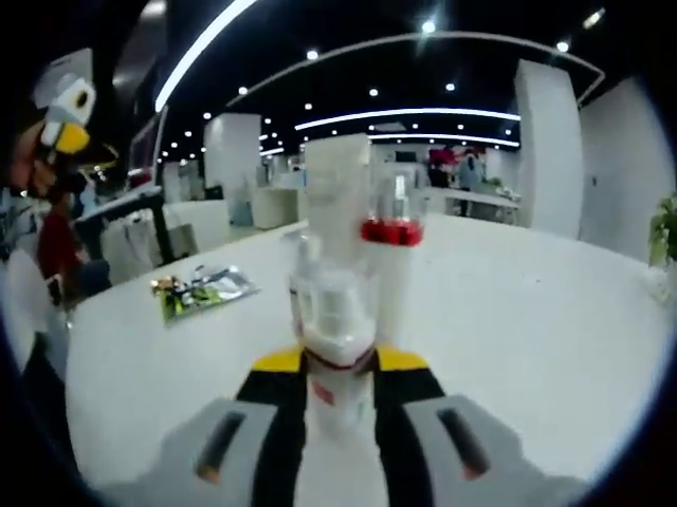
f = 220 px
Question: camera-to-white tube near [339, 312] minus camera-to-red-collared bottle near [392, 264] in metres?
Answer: about -0.04 metres

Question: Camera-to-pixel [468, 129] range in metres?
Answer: about 4.46 metres

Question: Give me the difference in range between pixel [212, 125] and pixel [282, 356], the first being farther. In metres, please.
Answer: about 3.41 metres

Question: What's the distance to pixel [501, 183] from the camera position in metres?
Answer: about 3.61 metres

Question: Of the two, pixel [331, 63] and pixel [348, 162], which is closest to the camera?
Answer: pixel [348, 162]

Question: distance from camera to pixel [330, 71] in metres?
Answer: about 2.77 metres

